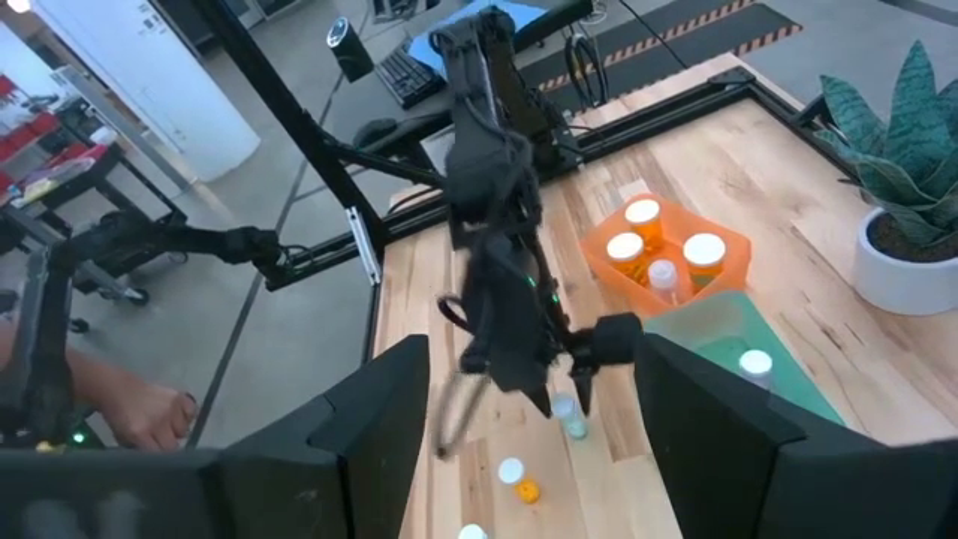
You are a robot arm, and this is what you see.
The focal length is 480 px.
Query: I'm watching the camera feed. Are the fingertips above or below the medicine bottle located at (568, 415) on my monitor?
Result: above
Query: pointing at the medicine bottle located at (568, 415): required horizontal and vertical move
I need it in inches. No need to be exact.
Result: right by 3; down by 10
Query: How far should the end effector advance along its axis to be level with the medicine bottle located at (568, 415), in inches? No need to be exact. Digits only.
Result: 13
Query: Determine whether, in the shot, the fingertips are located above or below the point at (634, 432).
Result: above
